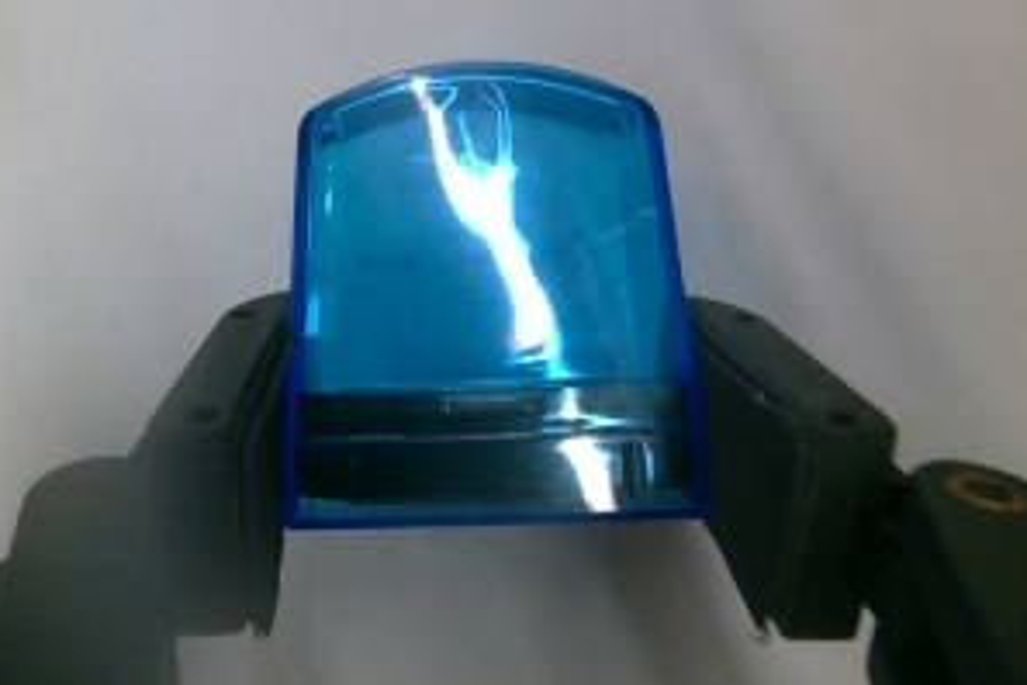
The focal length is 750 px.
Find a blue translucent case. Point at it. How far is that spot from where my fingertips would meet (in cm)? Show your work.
Where the fingertips would meet: pixel (476, 347), depth: about 11.2 cm
Blue translucent case: pixel (492, 382), depth: about 8.0 cm
Forward = object depth - fingertip depth = 8.0 - 11.2 = -3.2 cm
Right of the fingertips: about -0.1 cm
Down from the fingertips: about 0.2 cm
Total distance = sqrt(forward^2 + right^2 + down^2) = sqrt((-3.2)^2 + (-0.1)^2 + 0.2^2) = 3.2 cm
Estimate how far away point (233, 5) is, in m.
0.16
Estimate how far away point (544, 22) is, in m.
0.15
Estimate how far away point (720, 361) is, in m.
0.08
